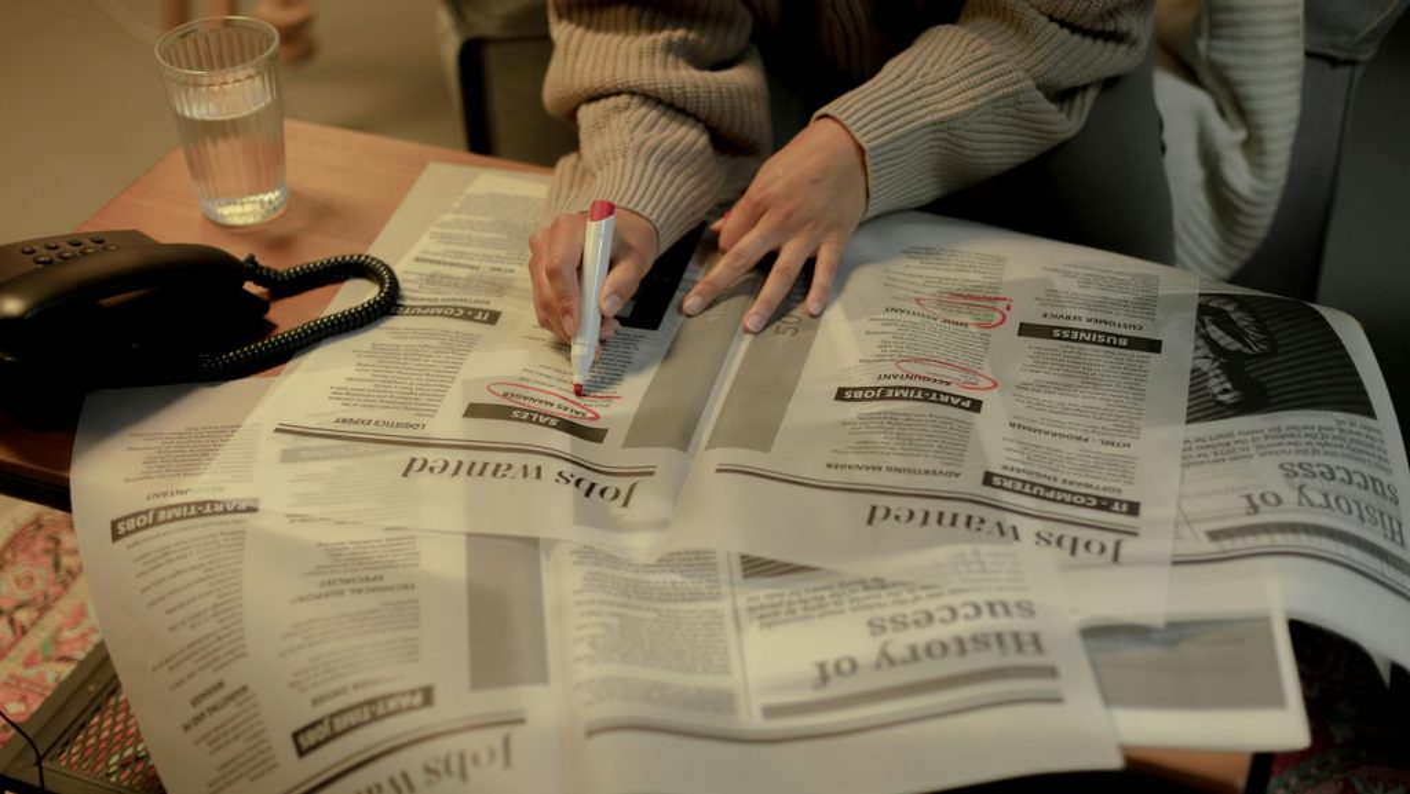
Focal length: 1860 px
What's the straight distance from the red marker pen @ (591, 288) over to the coiled phone cord @ (311, 328)?

~16.1 cm

Where along the depth axis is the red marker pen, counting from the camera?

~106.4 cm

Give me the depth of point (1014, 270).

~111.9 cm

What's the camera depth reading for the glass of water @ (229, 114)?

~112.5 cm

Distance of the coiled phone cord from camera < 190 cm?

yes

Compute the norm of the vector from point (430, 519) to the glass of water @ (229, 114).

~33.0 cm

What is the depth value of point (430, 519)?

~94.6 cm

